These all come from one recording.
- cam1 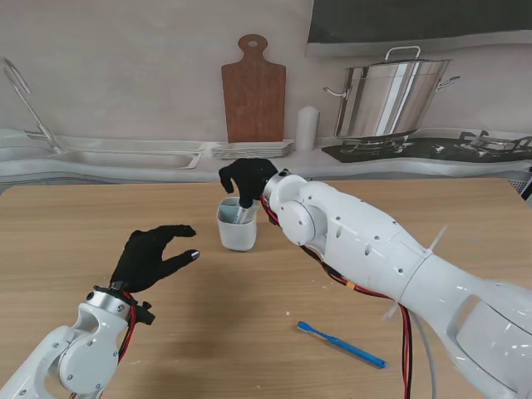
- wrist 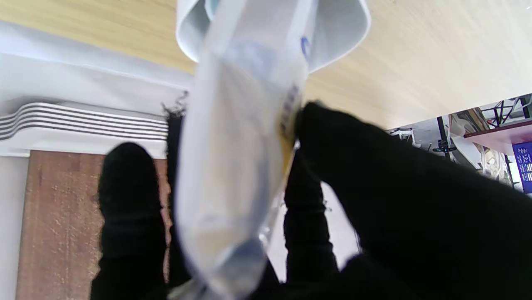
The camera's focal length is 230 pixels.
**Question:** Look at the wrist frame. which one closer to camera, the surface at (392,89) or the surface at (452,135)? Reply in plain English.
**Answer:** Looking at the surface at (392,89) and the surface at (452,135), the camera sits closer to the surface at (392,89).

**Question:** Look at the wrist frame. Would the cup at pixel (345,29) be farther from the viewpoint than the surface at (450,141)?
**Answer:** no

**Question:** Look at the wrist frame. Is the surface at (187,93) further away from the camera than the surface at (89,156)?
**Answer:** yes

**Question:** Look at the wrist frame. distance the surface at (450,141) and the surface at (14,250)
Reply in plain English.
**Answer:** The surface at (14,250) lies at a distance from the surface at (450,141) of about 1402 millimetres.

